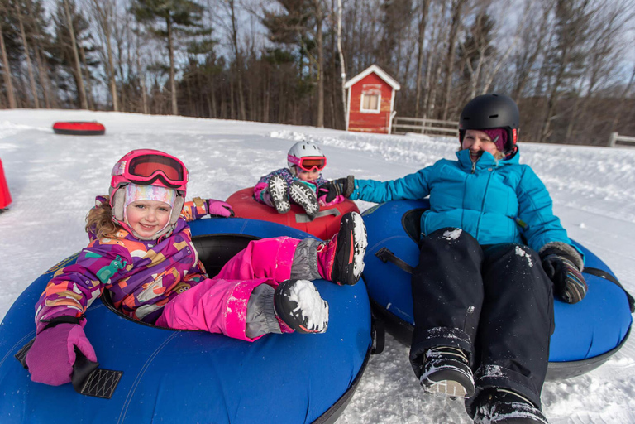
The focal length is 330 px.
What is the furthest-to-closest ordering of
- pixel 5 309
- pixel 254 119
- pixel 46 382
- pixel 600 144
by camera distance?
1. pixel 254 119
2. pixel 600 144
3. pixel 5 309
4. pixel 46 382

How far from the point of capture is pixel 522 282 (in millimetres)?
1456

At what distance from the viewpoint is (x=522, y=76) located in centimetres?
1873

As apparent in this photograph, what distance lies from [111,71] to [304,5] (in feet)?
42.2

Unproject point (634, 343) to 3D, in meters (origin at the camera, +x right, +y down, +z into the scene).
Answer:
(1.90, 0.79, 2.00)

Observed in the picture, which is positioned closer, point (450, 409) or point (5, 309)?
point (450, 409)

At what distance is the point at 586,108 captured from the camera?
20812 millimetres

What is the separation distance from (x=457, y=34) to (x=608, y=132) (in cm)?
1581

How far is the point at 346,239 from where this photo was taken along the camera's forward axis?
158 centimetres

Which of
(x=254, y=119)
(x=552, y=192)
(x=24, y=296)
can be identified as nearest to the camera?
(x=24, y=296)

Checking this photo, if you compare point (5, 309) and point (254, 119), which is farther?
point (254, 119)

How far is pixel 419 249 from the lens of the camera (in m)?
1.97

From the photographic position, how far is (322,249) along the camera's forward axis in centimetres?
166

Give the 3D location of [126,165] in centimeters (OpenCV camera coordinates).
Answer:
(-93, -23, 162)

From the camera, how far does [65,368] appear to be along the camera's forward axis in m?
1.05

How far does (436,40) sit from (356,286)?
1780cm

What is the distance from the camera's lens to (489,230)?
79.7 inches

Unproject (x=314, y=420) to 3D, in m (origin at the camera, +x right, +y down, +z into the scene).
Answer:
(-0.01, 0.72, 1.15)

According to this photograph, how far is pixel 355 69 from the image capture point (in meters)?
23.0

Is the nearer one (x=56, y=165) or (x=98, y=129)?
(x=56, y=165)

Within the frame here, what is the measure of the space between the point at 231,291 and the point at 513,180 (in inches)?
75.8

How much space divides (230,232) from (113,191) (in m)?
0.67

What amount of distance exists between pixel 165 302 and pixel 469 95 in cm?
1814
